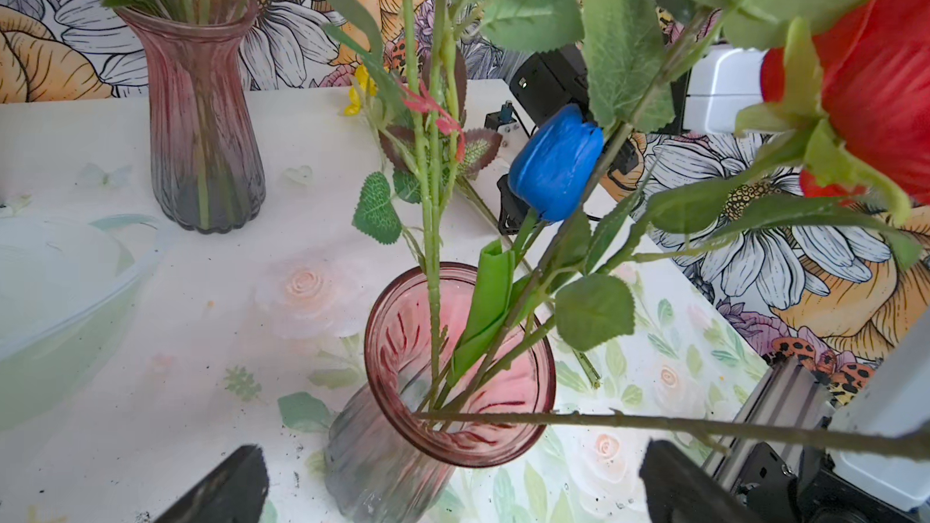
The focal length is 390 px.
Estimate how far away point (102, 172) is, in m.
0.421
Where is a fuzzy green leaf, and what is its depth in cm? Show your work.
Location: (530, 24)
Edges: (483, 17), (582, 25)
Apparent size = √((582 − 483)² + (25 − 17)²) = 99 px
Real size ≈ 3.6 cm
Depth = focal length × real size / apparent size = 390 × 3.6 / 99 = 14.2 cm
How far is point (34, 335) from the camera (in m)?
0.316
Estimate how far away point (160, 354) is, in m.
0.337
